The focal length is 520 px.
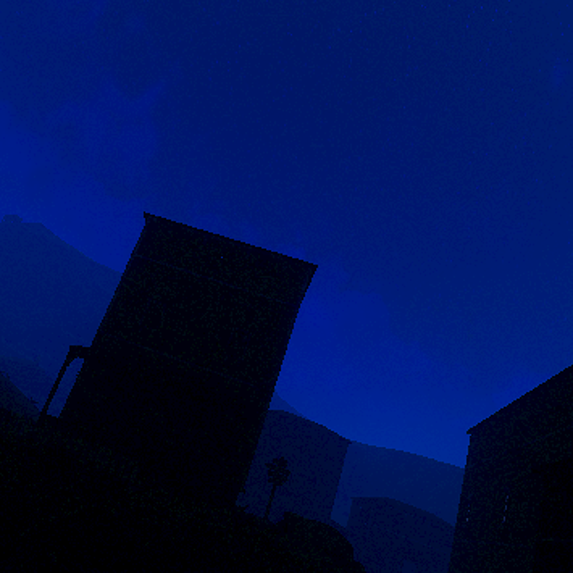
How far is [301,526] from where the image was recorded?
810 inches

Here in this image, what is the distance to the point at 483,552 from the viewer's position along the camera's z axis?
994 inches

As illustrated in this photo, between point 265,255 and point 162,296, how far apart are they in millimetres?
5138

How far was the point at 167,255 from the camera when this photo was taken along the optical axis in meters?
23.5

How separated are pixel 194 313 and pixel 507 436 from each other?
15.7m

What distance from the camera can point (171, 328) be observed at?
73.3 feet

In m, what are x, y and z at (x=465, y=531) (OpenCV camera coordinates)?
(9.01, 12.70, 28.84)

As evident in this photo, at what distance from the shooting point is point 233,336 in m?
22.7

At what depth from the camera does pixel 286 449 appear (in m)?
48.0

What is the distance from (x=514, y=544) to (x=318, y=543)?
7.64 meters

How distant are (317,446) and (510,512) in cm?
2713

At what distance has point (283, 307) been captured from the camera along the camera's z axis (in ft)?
76.6

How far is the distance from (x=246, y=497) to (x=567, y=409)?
105 feet

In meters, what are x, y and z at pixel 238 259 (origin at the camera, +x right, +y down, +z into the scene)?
(-2.34, -1.28, 23.93)

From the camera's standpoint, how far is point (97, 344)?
21608 mm

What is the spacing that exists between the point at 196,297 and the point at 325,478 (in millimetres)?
31282

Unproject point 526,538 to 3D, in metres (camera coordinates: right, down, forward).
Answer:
(8.61, 9.25, 20.85)

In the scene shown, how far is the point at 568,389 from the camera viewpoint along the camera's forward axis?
815 inches
